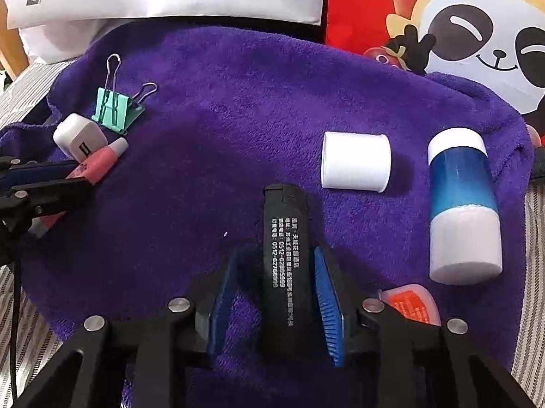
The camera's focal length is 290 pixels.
1. If you listed the objects in the order a Hebrew reader scans a line, which comes first, the green binder clip or the white roll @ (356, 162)?
the white roll
2. For a grab at the centre of this view, which way would the grab be too far relative to the green binder clip, right or left?
right
